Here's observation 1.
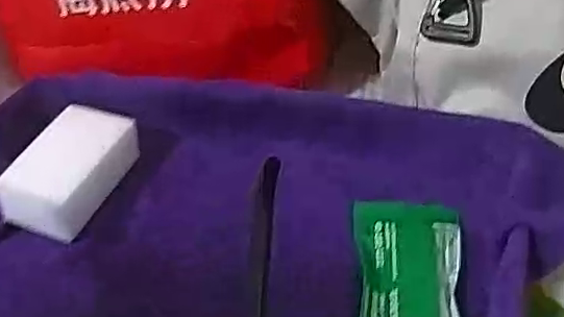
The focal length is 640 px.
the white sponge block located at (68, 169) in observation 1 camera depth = 34.8 centimeters
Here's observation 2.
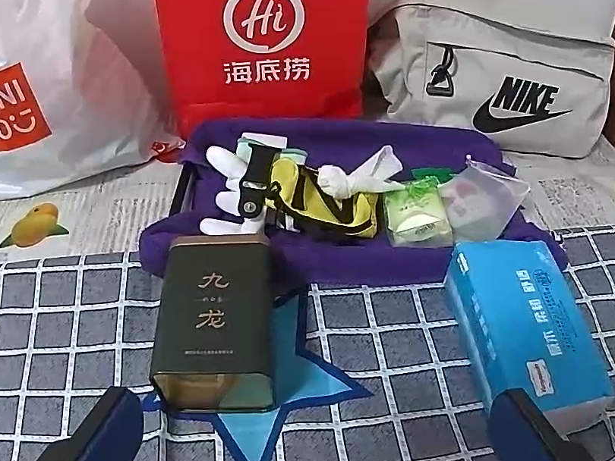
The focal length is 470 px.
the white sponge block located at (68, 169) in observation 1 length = 8.9 centimeters
